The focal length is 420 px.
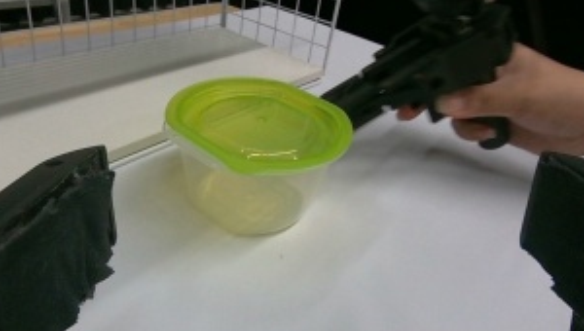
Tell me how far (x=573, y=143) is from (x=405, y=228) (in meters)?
0.152

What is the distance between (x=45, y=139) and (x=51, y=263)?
0.787 feet

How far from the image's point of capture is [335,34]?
24.64 inches

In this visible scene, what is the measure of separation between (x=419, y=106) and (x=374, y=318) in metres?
0.151

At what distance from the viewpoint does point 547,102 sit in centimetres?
29.4

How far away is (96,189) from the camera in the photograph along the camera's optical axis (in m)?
0.079

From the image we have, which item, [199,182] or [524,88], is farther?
[524,88]

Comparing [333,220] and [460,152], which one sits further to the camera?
[460,152]

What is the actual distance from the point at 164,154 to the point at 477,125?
0.234 meters

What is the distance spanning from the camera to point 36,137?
0.883ft

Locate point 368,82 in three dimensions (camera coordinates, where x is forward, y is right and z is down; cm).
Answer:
(30.4, 5.5, -6.0)

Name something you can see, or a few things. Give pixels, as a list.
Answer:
- container (255,150)

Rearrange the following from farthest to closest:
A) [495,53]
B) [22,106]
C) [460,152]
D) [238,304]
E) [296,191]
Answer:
[460,152], [22,106], [495,53], [296,191], [238,304]

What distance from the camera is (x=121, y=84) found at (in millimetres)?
350

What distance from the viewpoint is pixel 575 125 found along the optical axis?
0.305 m

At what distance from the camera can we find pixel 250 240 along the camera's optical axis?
0.816ft

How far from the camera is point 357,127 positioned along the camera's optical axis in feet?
0.990

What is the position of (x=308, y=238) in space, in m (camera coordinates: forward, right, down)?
(0.259, 0.010, 0.044)
